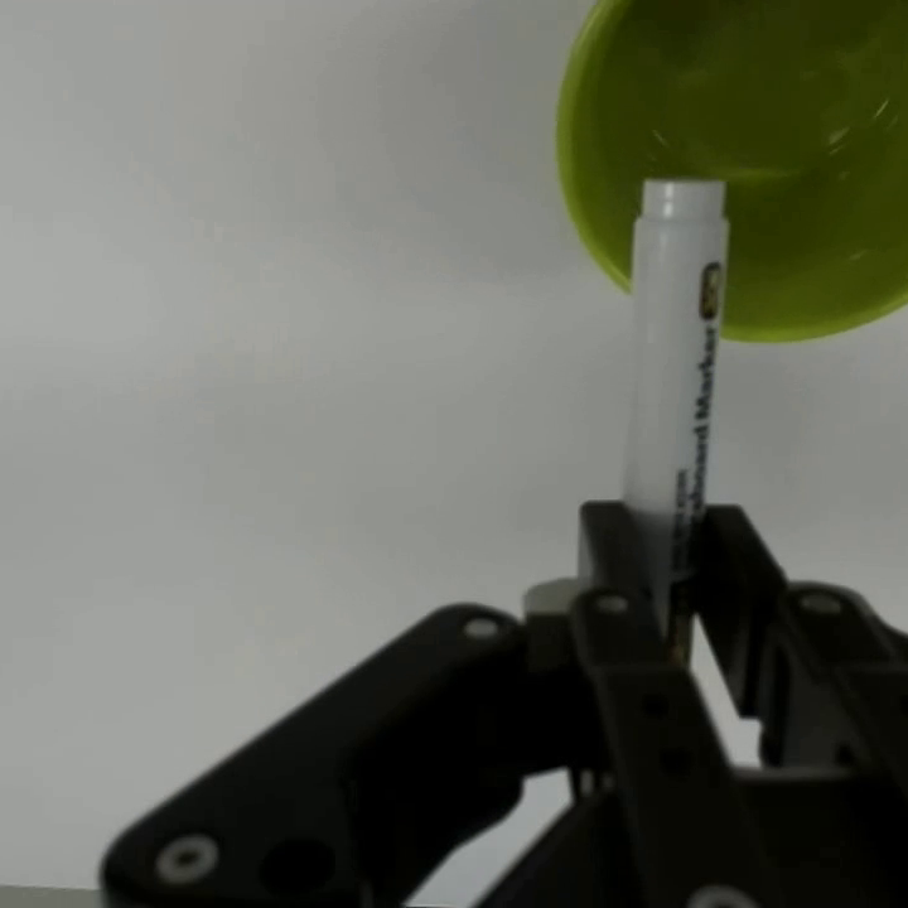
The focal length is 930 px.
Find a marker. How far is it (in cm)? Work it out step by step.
Position in the image: (679, 244)
Edges: (633, 416), (710, 421)
Apparent size = sqrt((710 - 633)^2 + (421 - 416)^2) = 77 px
True size ≈ 1.3 cm
Depth = focal length * true size / apparent size = 930 * 1.3 / 77 = 15.7 cm
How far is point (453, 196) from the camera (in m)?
0.292
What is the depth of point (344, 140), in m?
0.288
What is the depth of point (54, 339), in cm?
35.5
